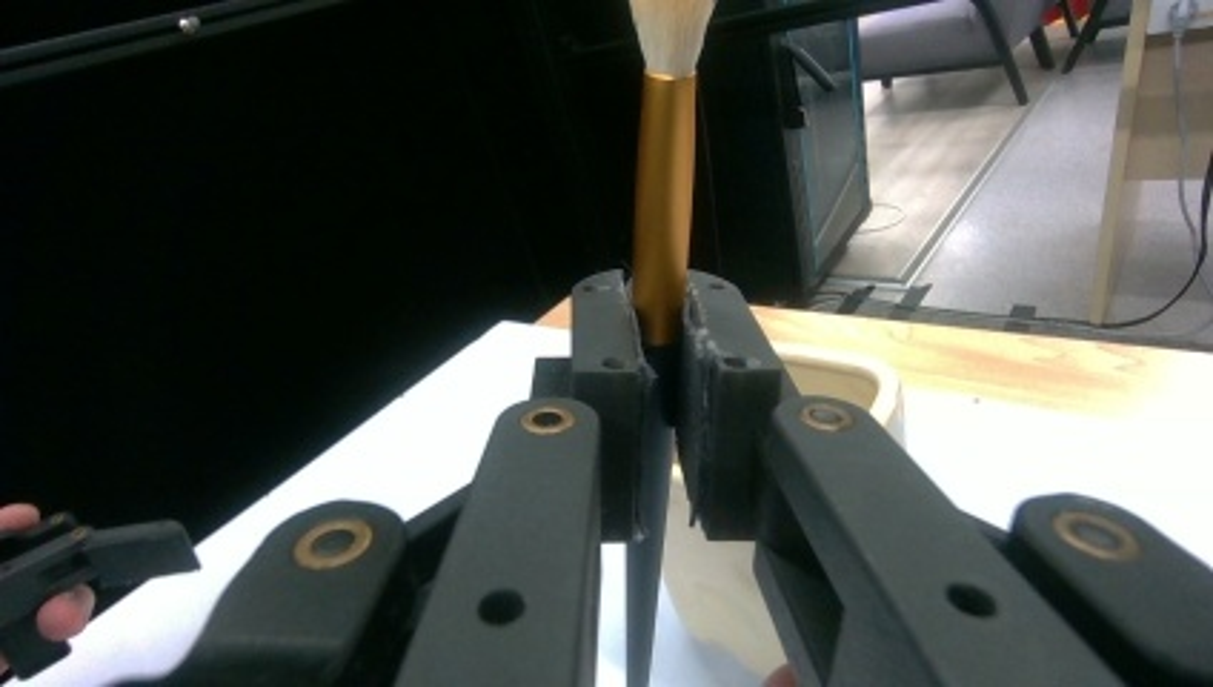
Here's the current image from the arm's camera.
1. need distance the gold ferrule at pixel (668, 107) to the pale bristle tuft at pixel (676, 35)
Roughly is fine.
1 centimeter
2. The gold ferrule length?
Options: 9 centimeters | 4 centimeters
4 centimeters
